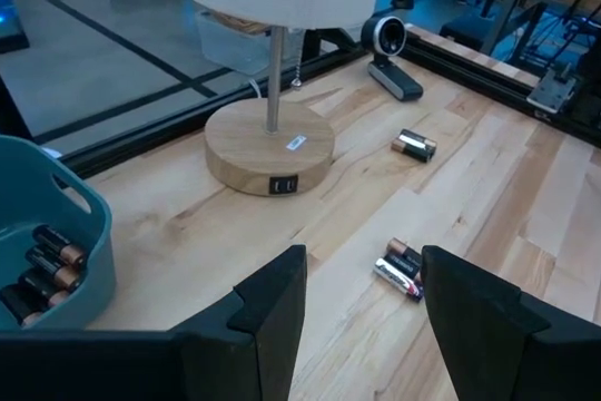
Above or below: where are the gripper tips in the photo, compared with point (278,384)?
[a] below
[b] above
b
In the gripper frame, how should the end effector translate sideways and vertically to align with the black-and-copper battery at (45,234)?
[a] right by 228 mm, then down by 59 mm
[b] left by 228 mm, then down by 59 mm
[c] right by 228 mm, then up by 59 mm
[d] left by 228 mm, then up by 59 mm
b
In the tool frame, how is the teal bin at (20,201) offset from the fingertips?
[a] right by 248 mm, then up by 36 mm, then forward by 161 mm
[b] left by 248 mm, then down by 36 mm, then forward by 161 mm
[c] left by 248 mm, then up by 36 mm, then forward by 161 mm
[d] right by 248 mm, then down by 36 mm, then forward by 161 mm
b
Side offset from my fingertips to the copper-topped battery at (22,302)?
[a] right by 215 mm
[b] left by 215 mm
b
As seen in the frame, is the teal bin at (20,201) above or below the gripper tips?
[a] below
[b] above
b
